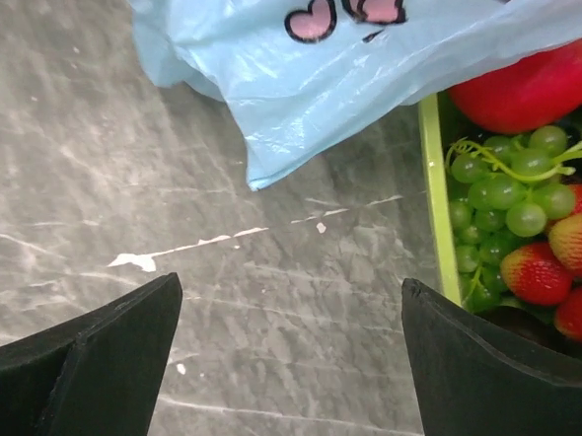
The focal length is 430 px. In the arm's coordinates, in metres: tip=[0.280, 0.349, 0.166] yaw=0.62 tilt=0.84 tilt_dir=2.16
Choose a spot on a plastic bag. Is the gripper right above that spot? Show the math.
Plastic bag: pixel (312, 64)
Spot straight below the gripper: (290, 254)
Gap right in the picture ≈ 0.010 m
Gap up in the picture ≈ 0.084 m
Picture right, in the arm's axes = (cos(yaw), sin(yaw)) = (cos(0.62), sin(0.62)) = (0.814, 0.581)
Picture up, in the arm's axes = (-sin(yaw), cos(yaw)) = (-0.581, 0.814)
Move = gap right · picture right + gap up · picture up = 0.010 · (0.814, 0.581) + 0.084 · (-0.581, 0.814) = (-0.041, 0.074) m
New position = tip + move = (0.280, 0.349) + (-0.041, 0.074) = (0.239, 0.423) m
Distance to move = √((-0.041)² + 0.074²) = 0.085 m
Lined up (within 0.02 m)? 0.085 ≥ 0.02, so no
